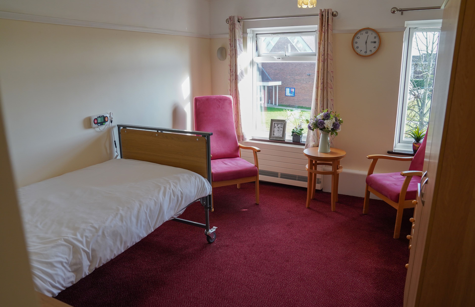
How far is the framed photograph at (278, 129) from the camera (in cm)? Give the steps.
Endpoints: (277, 119), (277, 140)
Actual size ≈ 26.8 cm
Size in the image = 140 - 119 = 21 px
Focal length ≈ 330 px
Depth = focal length × actual size / size in the image = 330 × 26.8 / 21 = 421.1 cm
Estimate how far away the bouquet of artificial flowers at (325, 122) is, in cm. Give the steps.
Endpoints: (307, 122), (340, 129)
Actual size ≈ 33.9 cm
Size in the image = √((340 - 307)² + (129 - 122)²) = 34 px
Depth = focal length × actual size / size in the image = 330 × 33.9 / 34 = 329.0 cm
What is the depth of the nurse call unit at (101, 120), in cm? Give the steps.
Endpoints: (90, 122), (109, 118)
Actual size ≈ 16.6 cm
Size in the image = √((109 - 90)² + (122 - 118)²) = 19 px
Depth = focal length × actual size / size in the image = 330 × 16.6 / 19 = 288.3 cm
